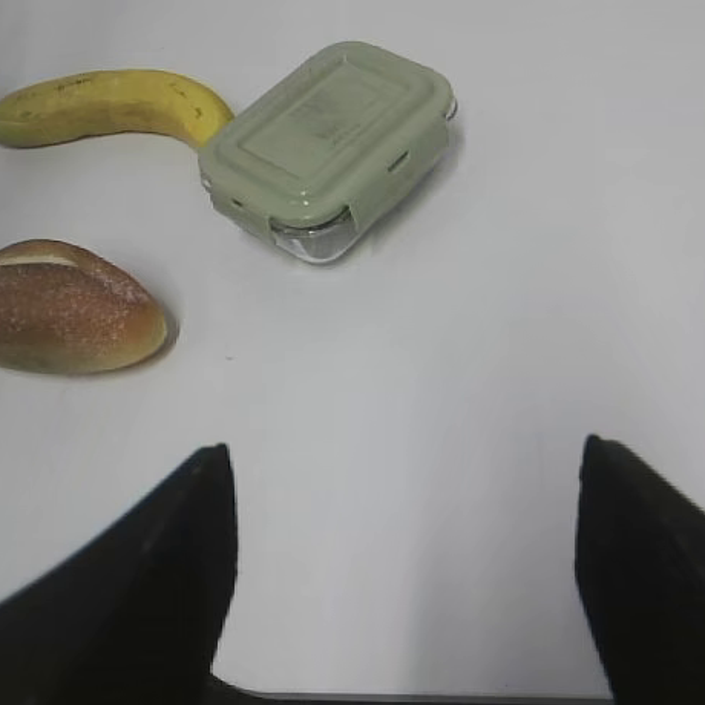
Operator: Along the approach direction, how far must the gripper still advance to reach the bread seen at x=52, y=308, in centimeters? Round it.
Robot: About 24 cm along the axis.
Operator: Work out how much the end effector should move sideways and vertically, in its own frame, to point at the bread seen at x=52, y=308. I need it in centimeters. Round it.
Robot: Shift 17 cm to the left and 6 cm down.
